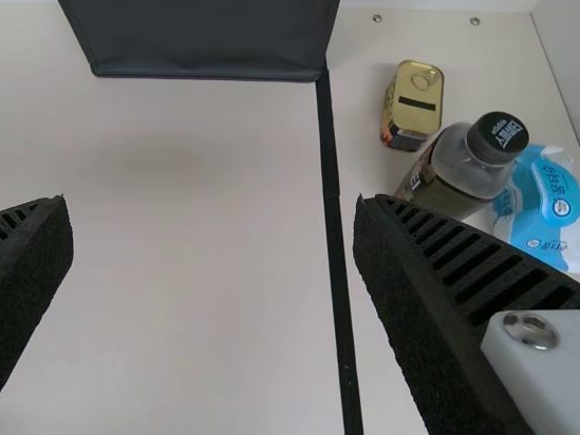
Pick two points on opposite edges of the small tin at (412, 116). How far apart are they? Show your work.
Physical size ~ 10.6 cm
Endpoints: (407, 150), (420, 62)
Size in the image = sqrt((420 - 407)**2 + (150 - 62)**2) = 89 px
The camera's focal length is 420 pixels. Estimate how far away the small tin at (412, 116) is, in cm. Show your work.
Depth = focal length * physical size / size in the image = 420 * 10.6 / 89 = 50.0 cm
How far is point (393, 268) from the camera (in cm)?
8.8
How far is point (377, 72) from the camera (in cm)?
54.5
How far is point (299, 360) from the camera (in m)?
0.40
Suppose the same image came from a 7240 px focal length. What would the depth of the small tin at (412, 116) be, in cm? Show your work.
Depth = focal length * physical size / size in the image = 7240 * 10.6 / 89 = 862.3 cm
